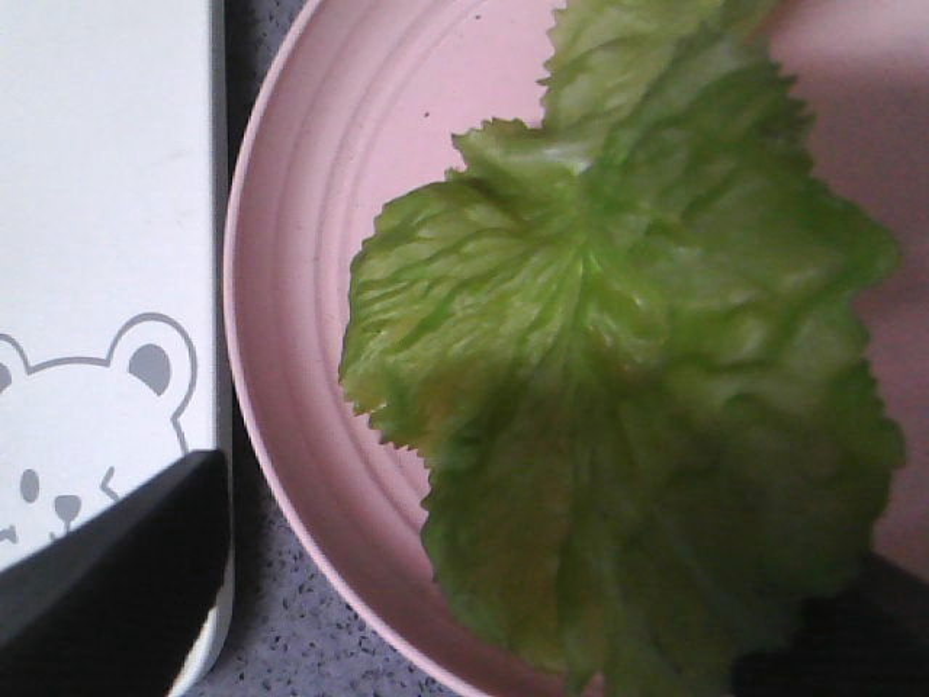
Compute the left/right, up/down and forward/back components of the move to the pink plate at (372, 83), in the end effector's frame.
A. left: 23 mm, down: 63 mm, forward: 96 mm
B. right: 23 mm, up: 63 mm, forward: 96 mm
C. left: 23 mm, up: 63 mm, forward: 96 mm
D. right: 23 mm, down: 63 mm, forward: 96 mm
C. left: 23 mm, up: 63 mm, forward: 96 mm
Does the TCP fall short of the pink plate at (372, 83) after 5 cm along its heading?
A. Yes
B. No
A. Yes
